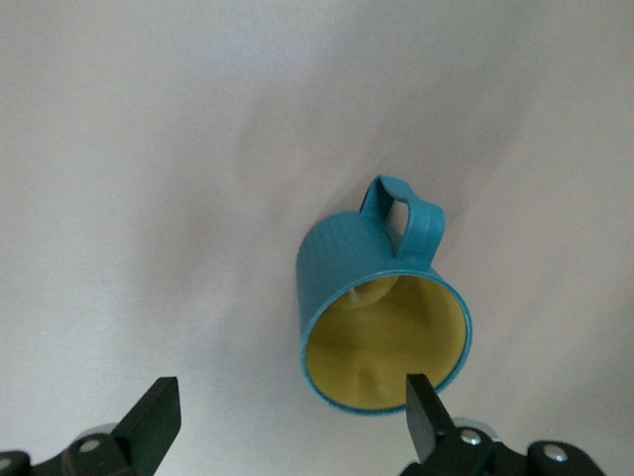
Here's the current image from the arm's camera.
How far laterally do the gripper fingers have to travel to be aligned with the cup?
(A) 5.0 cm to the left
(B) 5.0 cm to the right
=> B
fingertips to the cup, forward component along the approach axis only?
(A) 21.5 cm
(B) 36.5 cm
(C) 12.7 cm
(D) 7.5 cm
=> D
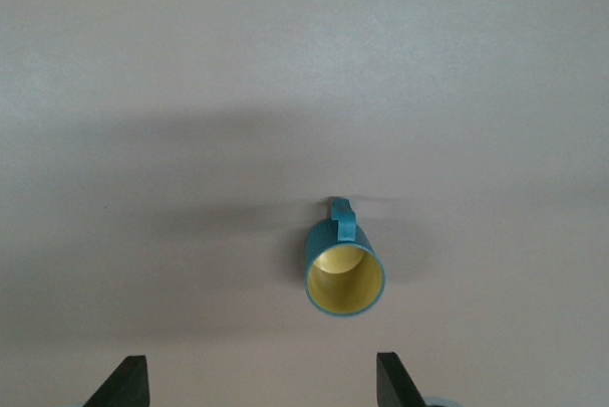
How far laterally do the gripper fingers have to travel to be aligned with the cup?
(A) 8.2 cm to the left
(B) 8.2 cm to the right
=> B
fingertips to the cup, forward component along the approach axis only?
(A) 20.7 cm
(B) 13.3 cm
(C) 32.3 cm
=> C
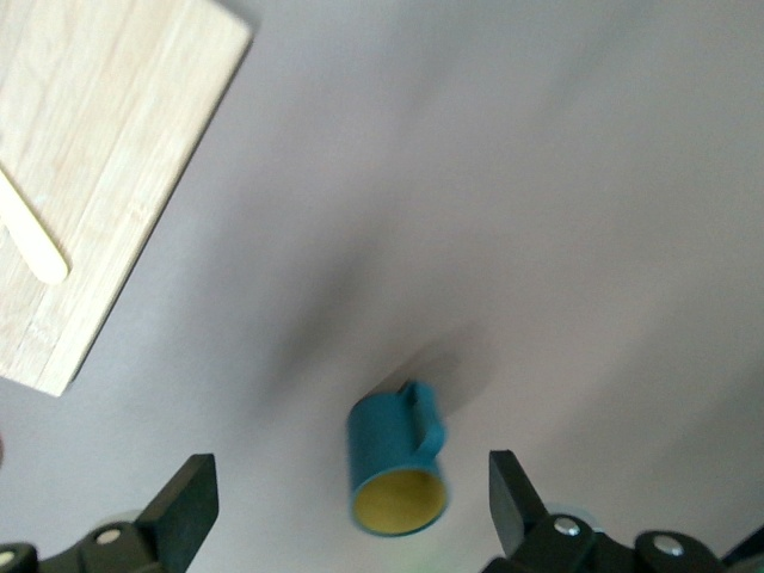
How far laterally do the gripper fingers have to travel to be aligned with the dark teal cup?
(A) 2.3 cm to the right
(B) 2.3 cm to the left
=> A
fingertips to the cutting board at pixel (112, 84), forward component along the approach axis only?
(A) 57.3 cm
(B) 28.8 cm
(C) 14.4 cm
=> C
